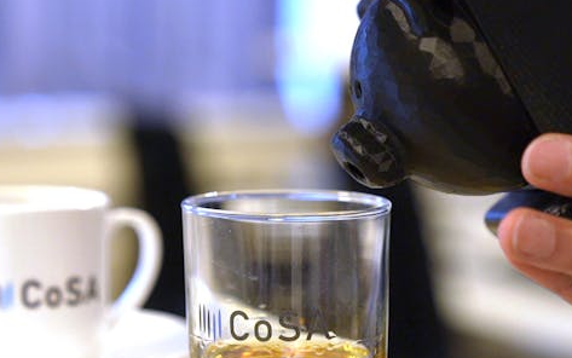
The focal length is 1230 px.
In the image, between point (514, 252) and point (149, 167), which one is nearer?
point (514, 252)

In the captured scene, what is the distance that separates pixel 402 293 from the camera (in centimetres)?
211

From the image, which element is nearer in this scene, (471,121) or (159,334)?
(471,121)

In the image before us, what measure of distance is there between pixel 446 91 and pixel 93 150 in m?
2.47

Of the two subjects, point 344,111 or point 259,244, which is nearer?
point 259,244

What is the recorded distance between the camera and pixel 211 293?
0.62m

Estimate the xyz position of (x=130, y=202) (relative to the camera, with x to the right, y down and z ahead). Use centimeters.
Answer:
(-30, 4, 233)

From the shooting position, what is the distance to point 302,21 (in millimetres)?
3243

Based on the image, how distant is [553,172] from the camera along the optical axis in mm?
540

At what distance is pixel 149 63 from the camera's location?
3.11 metres

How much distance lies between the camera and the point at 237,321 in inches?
24.0

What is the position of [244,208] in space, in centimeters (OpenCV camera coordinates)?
(-2, 2, 69)

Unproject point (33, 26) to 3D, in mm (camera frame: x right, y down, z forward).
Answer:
(-610, -369, 2953)

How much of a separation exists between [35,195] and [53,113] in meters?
2.17

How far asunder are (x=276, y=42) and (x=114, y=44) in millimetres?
454

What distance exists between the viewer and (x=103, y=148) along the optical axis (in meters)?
2.98

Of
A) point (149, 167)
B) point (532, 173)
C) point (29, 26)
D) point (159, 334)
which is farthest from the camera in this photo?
point (29, 26)

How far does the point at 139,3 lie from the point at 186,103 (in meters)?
0.28

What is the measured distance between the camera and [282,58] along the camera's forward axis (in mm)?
3290

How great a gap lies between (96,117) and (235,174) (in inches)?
15.4

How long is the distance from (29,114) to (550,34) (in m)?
2.53

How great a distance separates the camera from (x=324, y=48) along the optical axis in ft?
10.5

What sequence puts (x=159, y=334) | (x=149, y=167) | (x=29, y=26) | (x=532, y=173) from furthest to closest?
1. (x=29, y=26)
2. (x=149, y=167)
3. (x=159, y=334)
4. (x=532, y=173)
